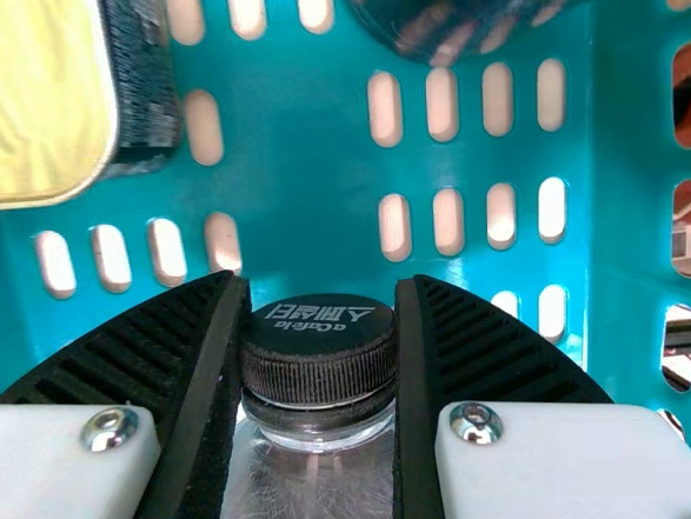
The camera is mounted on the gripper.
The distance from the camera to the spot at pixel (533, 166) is 14.8 centimetres.
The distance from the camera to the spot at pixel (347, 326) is 11.4 centimetres.
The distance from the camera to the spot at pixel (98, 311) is 15.1 centimetres.
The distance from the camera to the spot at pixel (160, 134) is 11.9 centimetres.
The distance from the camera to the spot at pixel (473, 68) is 14.0 centimetres.
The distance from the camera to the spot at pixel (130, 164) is 10.9 centimetres.
